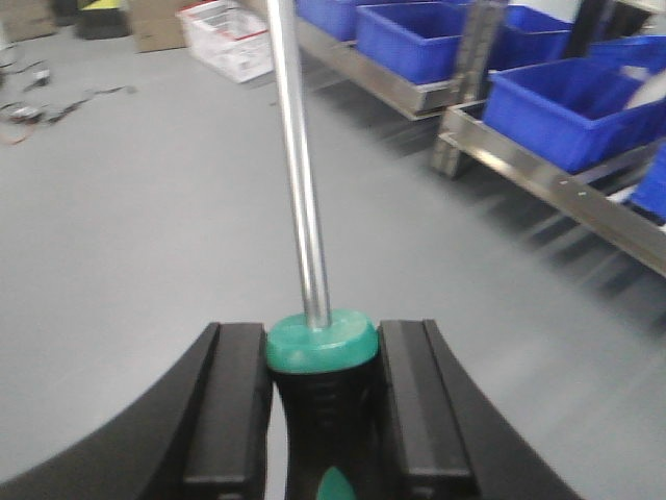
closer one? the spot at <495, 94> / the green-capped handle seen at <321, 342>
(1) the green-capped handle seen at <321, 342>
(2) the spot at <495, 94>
1

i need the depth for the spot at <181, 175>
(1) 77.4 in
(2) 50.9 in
1

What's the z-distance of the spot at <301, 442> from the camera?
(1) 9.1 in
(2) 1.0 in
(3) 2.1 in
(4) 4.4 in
4

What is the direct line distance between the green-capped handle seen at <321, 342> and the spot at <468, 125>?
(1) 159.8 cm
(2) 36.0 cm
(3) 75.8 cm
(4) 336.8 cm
1

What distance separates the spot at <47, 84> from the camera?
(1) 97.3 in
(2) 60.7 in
1

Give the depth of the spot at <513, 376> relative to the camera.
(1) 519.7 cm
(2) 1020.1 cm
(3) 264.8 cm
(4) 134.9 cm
4

